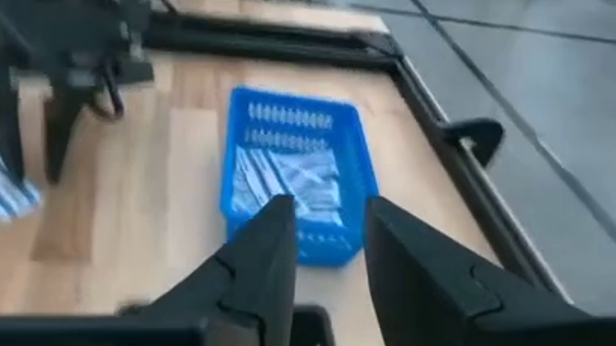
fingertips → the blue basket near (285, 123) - 339 mm
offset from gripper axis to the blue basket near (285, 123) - 10 mm left, 96 mm down
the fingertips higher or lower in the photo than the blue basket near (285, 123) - lower
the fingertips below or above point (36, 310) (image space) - above
